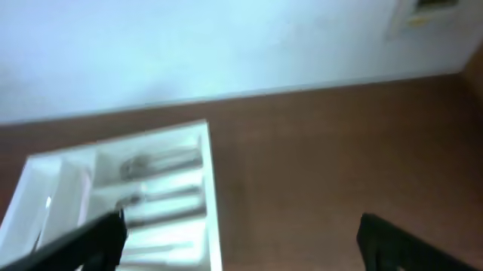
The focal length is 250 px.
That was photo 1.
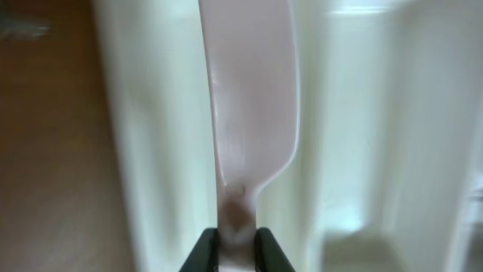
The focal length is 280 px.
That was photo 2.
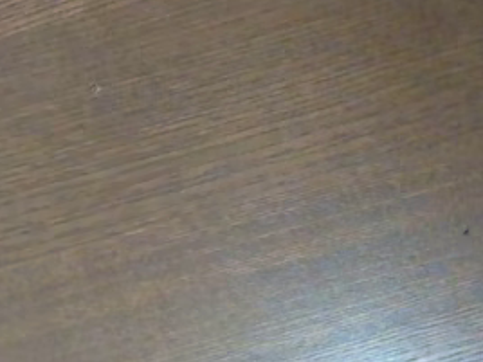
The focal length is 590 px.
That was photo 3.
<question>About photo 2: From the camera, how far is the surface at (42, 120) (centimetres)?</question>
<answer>17.6 cm from the camera.</answer>
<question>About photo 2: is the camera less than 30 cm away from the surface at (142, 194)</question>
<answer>Yes.</answer>
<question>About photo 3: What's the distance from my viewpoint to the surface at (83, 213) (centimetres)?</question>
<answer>27.8 cm, roughly.</answer>
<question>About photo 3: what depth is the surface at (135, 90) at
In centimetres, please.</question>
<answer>I'd estimate 28.1 cm.</answer>
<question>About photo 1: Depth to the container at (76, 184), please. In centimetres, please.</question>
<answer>Roughly 57.0 cm from the viewpoint.</answer>
